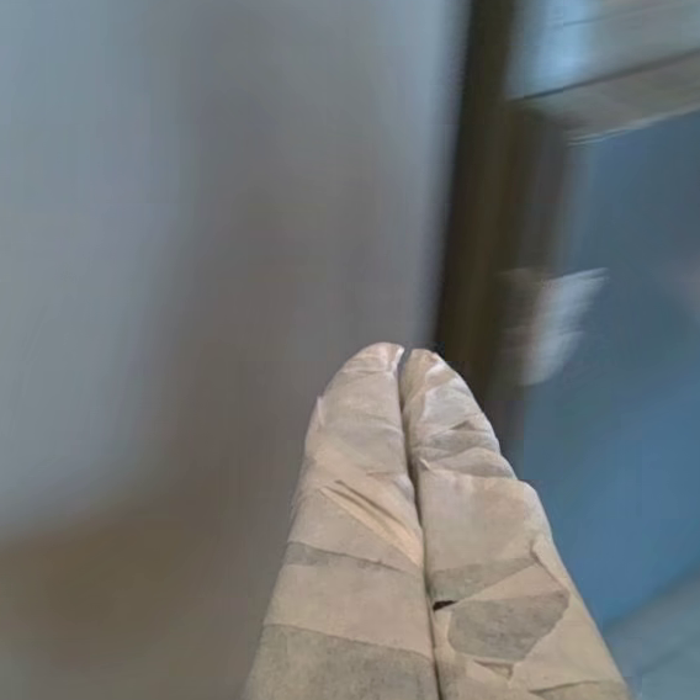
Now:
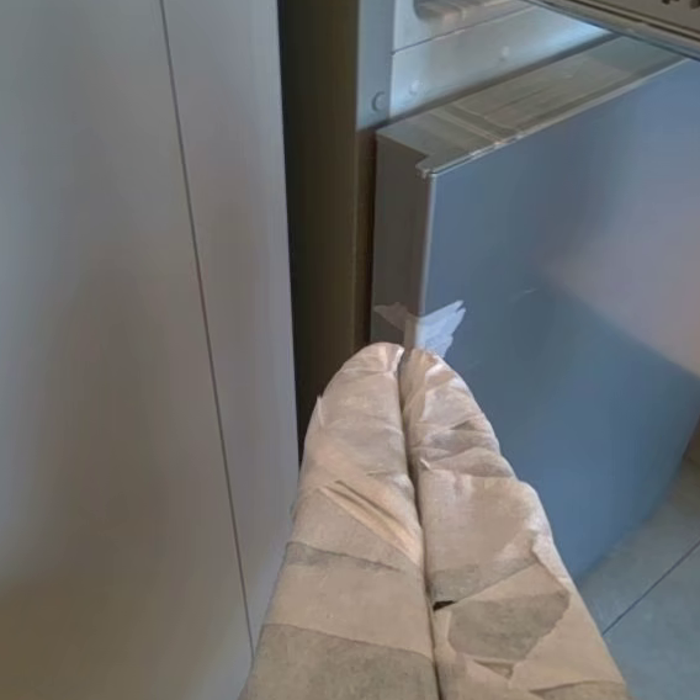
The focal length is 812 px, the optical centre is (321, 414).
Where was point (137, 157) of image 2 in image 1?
[309, 104]
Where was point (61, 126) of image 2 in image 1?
[249, 68]
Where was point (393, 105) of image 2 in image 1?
[547, 78]
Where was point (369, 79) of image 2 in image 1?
[529, 51]
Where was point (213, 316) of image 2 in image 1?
[354, 264]
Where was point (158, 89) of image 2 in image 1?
[337, 43]
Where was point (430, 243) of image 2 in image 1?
[570, 212]
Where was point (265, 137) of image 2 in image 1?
[425, 98]
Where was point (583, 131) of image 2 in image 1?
out of view
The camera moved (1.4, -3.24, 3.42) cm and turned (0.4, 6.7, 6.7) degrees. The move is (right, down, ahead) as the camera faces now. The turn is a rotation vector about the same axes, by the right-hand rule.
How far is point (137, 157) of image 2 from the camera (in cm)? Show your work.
Same point in image 1: (309, 104)
Lens distortion: small
Corrected for the turn = (309, 104) rotated by (-0.4, -6.7, -6.7) degrees = (178, 116)
Disparity in x = 178 - 137 = 41 px
Pixels from centre = 178 - 321 = -143 px
Depth = (focal length * move right - pixels from centre * move ahead) / disparity = (812 * 1.4 - (-143) * 3.42) / 41 = (1136.8 - (-489.06)) / 41 = 1625.86 / 41 = 39.7 cm
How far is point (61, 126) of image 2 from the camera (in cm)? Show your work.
Same point in image 1: (249, 68)
Lens distortion: small
Corrected for the turn = (249, 68) rotated by (-0.4, -6.7, -6.7) degrees = (112, 84)
Disparity in x = 112 - 61 = 51 px
Pixels from centre = 112 - 321 = -209 px
Depth = (focal length * move right - pixels from centre * move ahead) / disparity = (812 * 1.4 - (-209) * 3.42) / 51 = (1136.8 - (-714.78)) / 51 = 1851.58 / 51 = 36.3 cm
